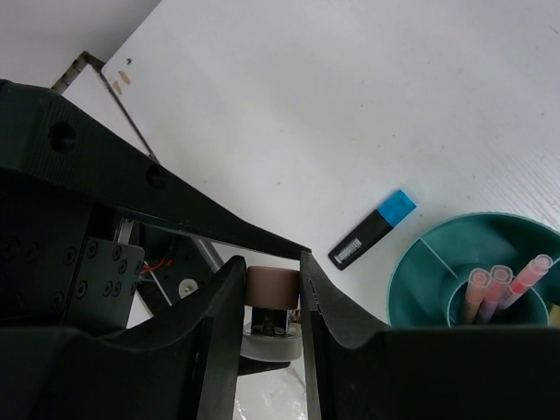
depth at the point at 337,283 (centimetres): 40
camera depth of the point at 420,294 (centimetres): 34
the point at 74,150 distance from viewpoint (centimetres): 10
